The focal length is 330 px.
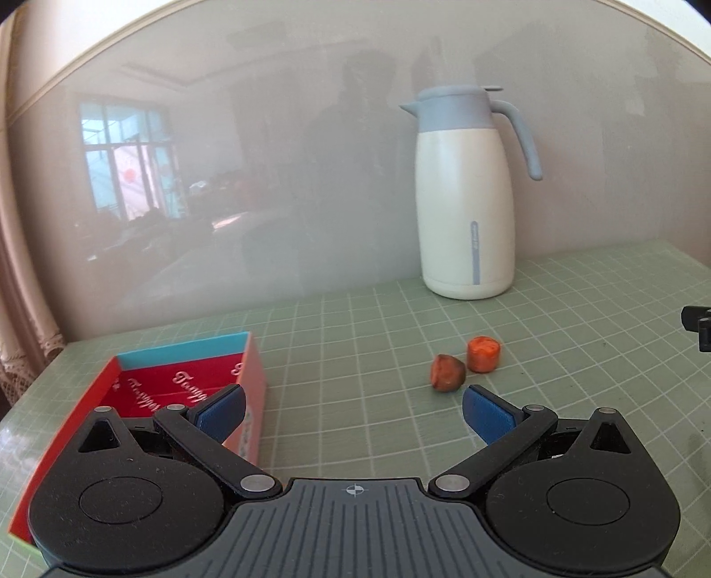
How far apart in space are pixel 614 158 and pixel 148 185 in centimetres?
83.8

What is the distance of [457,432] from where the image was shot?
22.6 centimetres

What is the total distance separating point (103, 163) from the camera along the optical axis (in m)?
0.414

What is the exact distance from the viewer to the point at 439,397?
26.5 centimetres

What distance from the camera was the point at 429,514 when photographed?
0.052m

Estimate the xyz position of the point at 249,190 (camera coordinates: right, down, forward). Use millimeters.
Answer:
(-159, -175, 461)

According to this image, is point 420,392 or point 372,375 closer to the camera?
point 420,392

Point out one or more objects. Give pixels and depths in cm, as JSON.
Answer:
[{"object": "brown-red fruit", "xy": [447, 378], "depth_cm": 25.4}, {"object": "red box", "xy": [251, 368], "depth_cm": 26.6}, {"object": "grey-blue lid", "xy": [455, 111], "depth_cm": 32.0}]

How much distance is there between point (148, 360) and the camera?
295 millimetres

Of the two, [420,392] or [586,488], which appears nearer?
[586,488]

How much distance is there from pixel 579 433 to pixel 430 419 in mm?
173

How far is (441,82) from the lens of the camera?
0.402 m

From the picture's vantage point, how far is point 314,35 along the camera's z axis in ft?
1.195

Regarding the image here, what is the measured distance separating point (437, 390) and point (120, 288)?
57.0 cm

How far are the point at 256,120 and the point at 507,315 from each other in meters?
0.433

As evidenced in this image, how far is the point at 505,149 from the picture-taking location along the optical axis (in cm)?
44.4

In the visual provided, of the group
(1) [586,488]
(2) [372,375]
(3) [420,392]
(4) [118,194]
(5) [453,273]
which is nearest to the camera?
(1) [586,488]

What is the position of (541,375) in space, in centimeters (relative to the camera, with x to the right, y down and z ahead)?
(16.5, 6.0, 26.0)
